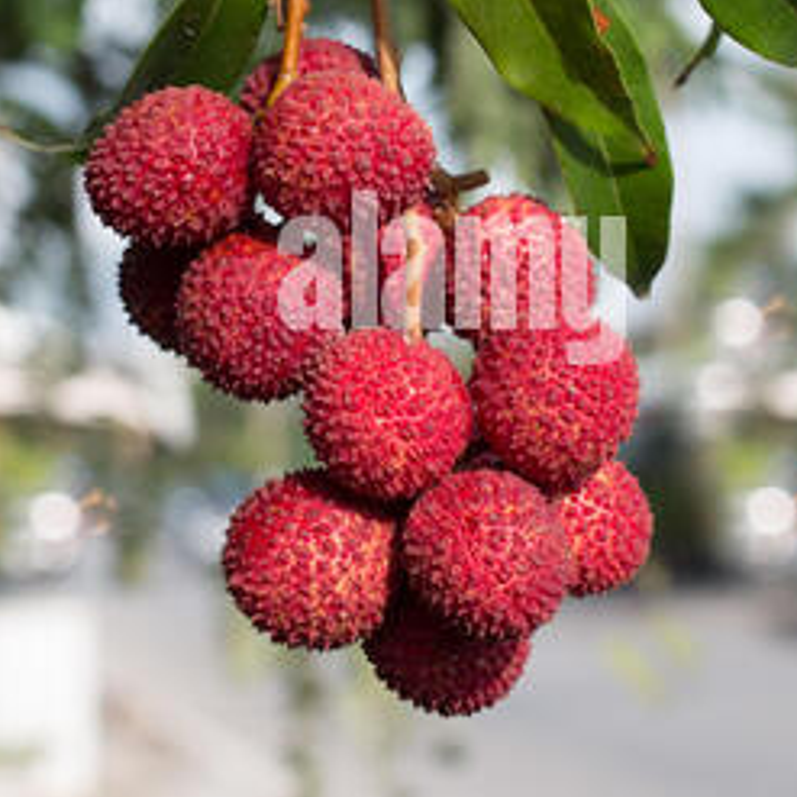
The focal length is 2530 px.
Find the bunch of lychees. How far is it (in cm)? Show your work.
Location: (379, 395)
Opposite edges: (198, 85), (527, 653)
Size in pixels = √((527 - 198)² + (653 - 85)²) = 656 px
Actual size ≈ 11.2 cm
Depth = focal length · actual size / size in pixels = 2530 · 11.2 / 656 = 43.2 cm
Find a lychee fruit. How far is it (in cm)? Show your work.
Location: (340, 150)
Opposite edges: (256, 146), (433, 150)
Size in pixels = √((433 - 256)² + (150 - 146)²) = 177 px
Actual size ≈ 2.9 cm
Depth = focal length · actual size / size in pixels = 2530 · 2.9 / 177 = 41.5 cm
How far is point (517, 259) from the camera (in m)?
0.42
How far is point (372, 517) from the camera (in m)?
0.44
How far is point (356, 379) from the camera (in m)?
0.43
